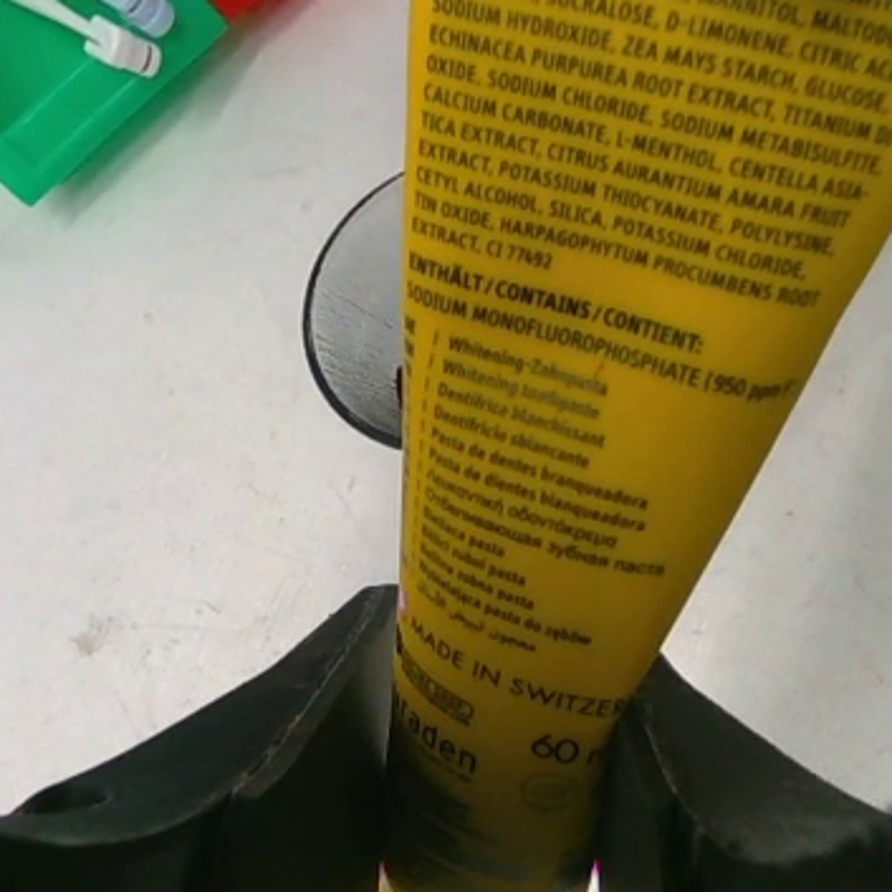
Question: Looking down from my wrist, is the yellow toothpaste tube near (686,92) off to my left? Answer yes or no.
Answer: No.

